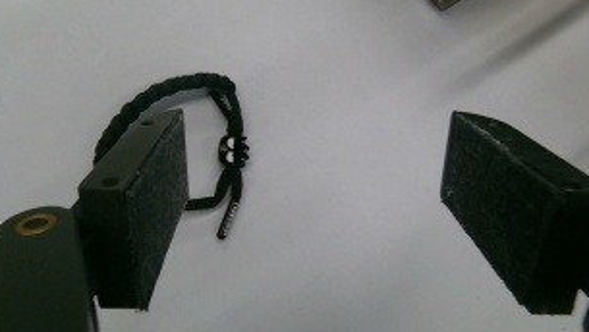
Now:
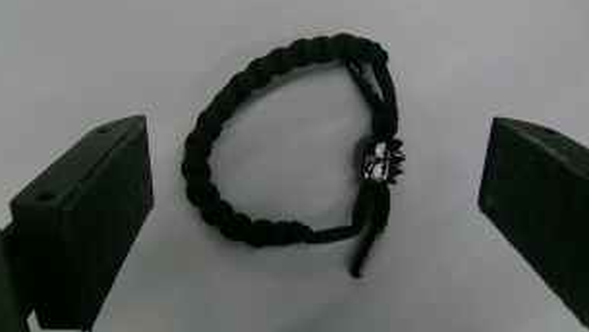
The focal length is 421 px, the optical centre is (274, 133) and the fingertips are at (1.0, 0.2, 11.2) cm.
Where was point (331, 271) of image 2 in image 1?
[204, 236]
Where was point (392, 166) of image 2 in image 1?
[240, 152]
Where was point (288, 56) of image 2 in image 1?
[164, 89]
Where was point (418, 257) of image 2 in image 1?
[268, 224]
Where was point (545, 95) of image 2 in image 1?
[343, 107]
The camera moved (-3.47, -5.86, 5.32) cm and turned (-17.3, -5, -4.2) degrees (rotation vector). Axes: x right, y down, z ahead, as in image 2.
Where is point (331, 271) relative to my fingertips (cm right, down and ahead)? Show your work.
Match in image 1: (204, 236)
Lens distortion: small
Corrected for the turn = (204, 236) rotated by (17.3, 5, 4.2) degrees = (240, 103)
Shift in y = 103 − 271 = -168 px
Pixels from centre = 103 − 133 = -30 px
Depth = (focal length × move down − pixels from centre × move ahead) / shift = (421 × (-5.86) − (-30) × 5.32) / (-168) = (-2467.06 − (-159.6)) / (-168) = -2307.46 / (-168) = 13.7 cm
Right of the camera = (x − centre x) × depth / focal length = (331 − 274) × 13.7 / 421 = 1.9 cm
Down from the camera = (y − centre y) × depth / focal length = (271 − 133) × 13.7 / 421 = 4.5 cm
From the fingertips = (right, down, depth) − fingertips = (1.9, 4.5, 13.7) − (1.0, 0.2, 11.2) = (0.9, 4.3, 2.5) cm
Between the fingers? no
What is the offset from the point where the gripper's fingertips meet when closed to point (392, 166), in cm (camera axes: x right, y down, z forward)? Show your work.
Match in image 1: (240, 152)
Lens distortion: small
Corrected for the turn = (240, 152) rotated by (17.3, 5, 4.2) degrees = (280, 21)
Shift in y = 21 − 166 = -145 px
Pixels from centre = 21 − 133 = -112 px
Depth = (focal length × move down − pixels from centre × move ahead) / shift = (421 × (-5.86) − (-112) × 5.32) / (-145) = (-2467.06 − (-595.84)) / (-145) = -1871.22 / (-145) = 12.9 cm
Right of the camera = (x − centre x) × depth / focal length = (392 − 274) × 12.9 / 421 = 3.6 cm
Down from the camera = (y − centre y) × depth / focal length = (166 − 133) × 12.9 / 421 = 1.0 cm
From the fingertips = (right, down, depth) − fingertips = (3.6, 1.0, 12.9) − (1.0, 0.2, 11.2) = (2.6, 0.8, 1.7) cm
Between the fingers? maybe
